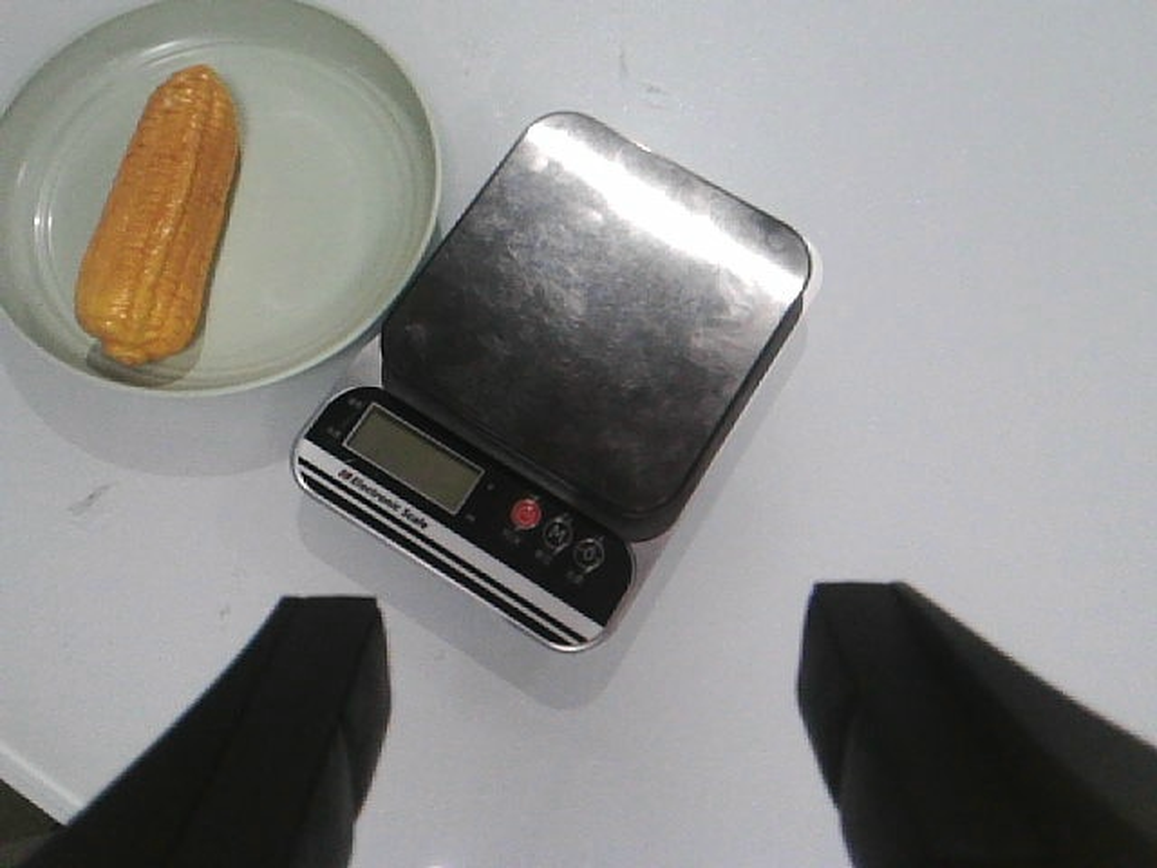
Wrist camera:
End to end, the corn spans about 0.133m.
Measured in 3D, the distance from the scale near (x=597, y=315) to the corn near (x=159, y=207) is 0.180m.
